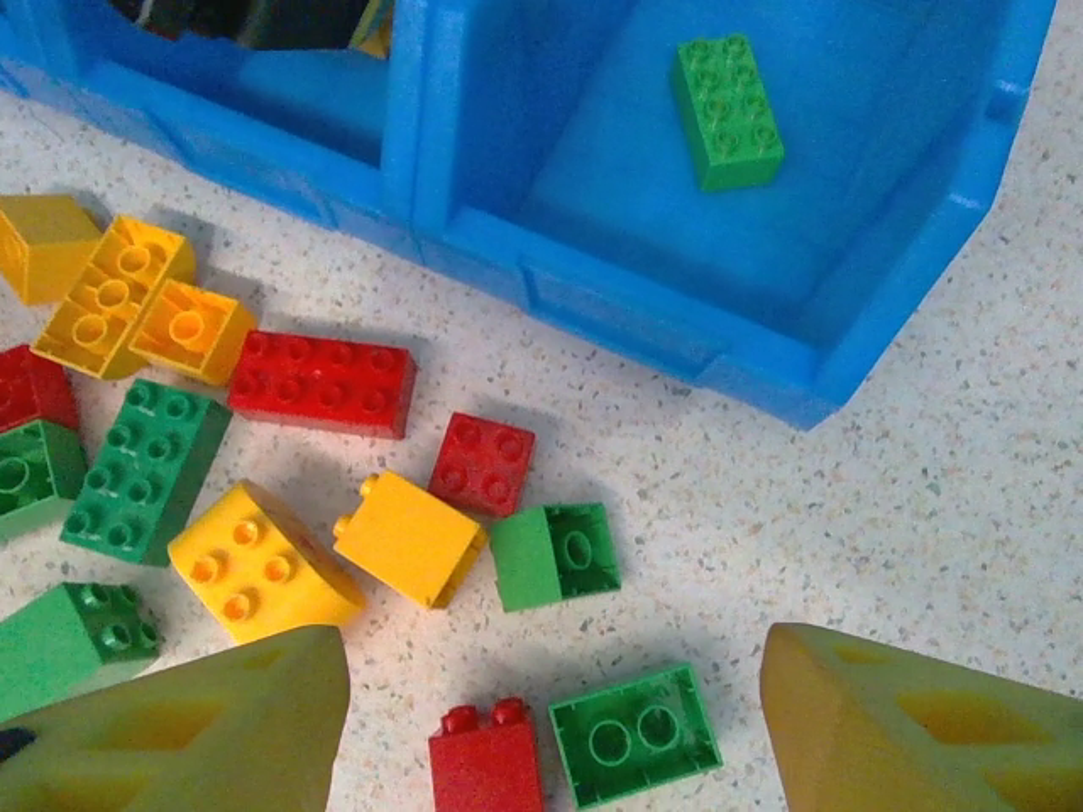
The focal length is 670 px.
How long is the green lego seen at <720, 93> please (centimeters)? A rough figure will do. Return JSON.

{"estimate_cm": 6}

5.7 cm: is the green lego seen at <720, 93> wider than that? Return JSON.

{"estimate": false}

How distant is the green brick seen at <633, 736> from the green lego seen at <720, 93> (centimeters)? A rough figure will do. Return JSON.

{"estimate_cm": 25}

